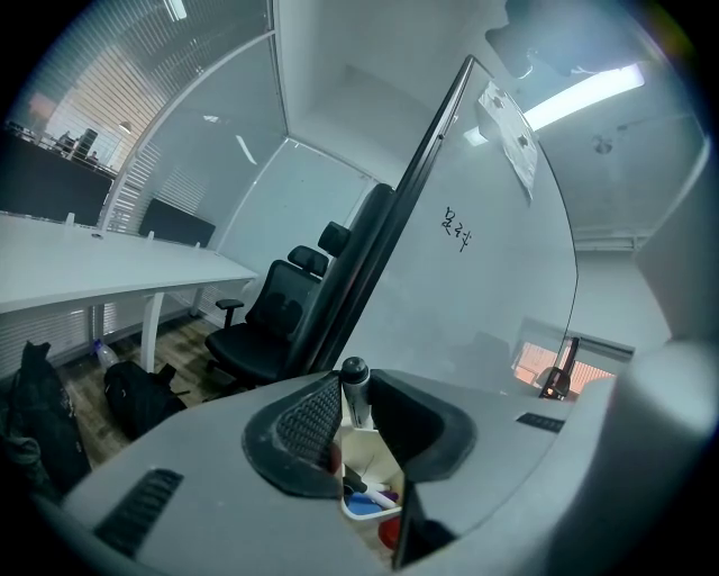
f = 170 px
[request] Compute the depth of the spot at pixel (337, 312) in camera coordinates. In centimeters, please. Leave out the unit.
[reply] 12
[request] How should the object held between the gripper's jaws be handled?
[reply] It should be gripped firmly but gently around its barrel so that it neither slips nor is crushed.
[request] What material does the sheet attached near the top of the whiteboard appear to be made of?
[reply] The sheet appears to be made of paper.
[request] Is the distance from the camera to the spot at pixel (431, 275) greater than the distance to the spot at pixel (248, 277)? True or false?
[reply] False.
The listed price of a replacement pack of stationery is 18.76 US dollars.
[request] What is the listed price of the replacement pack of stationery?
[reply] 18.76 US dollars
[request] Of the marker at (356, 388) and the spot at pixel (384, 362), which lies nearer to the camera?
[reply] marker at (356, 388)
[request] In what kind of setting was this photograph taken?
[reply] The photograph was taken in an indoor office with desks, glass partitions and a whiteboard.
